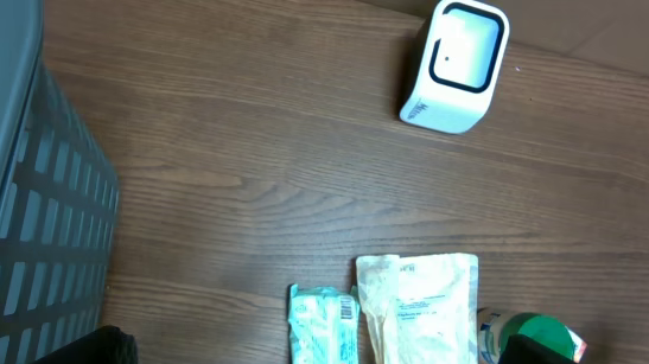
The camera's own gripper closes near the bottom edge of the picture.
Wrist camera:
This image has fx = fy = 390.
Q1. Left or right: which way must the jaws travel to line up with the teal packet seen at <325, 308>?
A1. right

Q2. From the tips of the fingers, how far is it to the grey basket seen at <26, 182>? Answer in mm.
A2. 171 millimetres

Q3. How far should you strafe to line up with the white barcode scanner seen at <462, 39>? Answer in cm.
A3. right 15.9 centimetres

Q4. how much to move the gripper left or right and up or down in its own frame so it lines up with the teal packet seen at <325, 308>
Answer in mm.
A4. right 11 millimetres, down 194 millimetres

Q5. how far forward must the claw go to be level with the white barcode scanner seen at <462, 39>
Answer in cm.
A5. 38.5 centimetres

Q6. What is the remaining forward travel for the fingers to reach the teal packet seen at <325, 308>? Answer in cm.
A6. 24.8 centimetres

